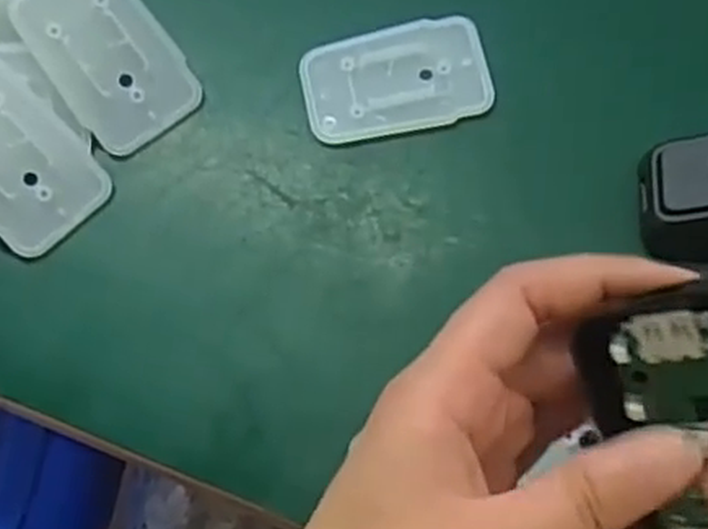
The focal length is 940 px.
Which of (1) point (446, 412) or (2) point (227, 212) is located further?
(2) point (227, 212)

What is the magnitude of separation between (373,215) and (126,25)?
0.12 metres

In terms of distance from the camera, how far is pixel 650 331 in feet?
0.68

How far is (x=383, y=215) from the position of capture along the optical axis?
1.127 ft

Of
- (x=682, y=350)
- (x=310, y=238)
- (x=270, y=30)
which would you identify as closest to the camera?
(x=682, y=350)

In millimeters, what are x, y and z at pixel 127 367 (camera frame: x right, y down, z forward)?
(-80, 36, 335)

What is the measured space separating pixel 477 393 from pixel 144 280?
0.16 m

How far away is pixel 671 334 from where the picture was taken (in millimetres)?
205

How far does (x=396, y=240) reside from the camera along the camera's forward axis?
340 millimetres

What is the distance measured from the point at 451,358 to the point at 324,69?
6.85 inches

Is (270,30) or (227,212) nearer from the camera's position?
(227,212)

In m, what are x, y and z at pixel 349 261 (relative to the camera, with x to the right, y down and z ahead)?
(-0.002, -0.001, 0.338)

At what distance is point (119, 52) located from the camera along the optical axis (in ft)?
1.17

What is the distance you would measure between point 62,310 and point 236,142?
89mm

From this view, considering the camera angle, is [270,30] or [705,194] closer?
[705,194]

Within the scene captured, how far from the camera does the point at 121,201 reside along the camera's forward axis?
0.35 metres

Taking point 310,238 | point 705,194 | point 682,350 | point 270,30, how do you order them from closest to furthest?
1. point 682,350
2. point 705,194
3. point 310,238
4. point 270,30

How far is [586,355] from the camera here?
0.729 ft

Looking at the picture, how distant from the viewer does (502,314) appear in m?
0.23

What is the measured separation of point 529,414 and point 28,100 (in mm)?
219

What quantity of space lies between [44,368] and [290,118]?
0.13m

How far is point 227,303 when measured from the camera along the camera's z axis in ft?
1.10

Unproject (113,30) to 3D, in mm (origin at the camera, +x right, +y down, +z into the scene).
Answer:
(-89, -87, 355)
